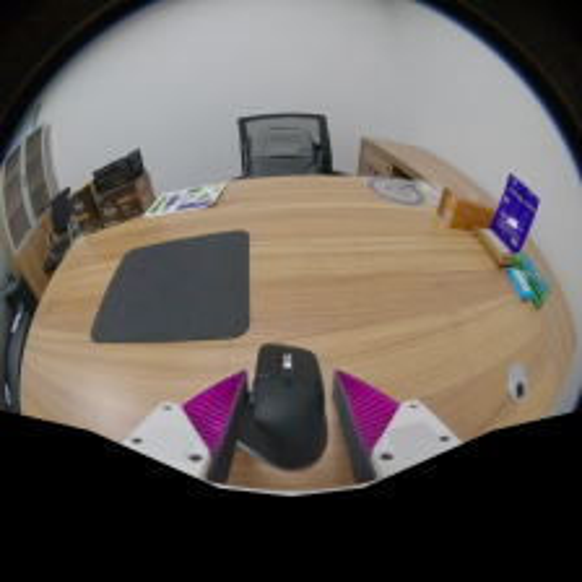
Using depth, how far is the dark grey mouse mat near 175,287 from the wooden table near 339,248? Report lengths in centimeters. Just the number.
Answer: 25.2
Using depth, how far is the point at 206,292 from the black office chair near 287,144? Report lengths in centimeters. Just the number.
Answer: 81.4
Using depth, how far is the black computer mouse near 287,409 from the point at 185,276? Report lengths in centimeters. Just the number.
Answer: 24.2
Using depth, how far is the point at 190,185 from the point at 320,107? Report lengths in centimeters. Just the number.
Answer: 113.8
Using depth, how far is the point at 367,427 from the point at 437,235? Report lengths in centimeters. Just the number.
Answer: 43.2
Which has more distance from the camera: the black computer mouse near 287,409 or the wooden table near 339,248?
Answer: wooden table
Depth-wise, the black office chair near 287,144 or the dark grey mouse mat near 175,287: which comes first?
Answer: dark grey mouse mat
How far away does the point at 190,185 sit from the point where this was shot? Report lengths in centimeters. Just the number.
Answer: 152.1
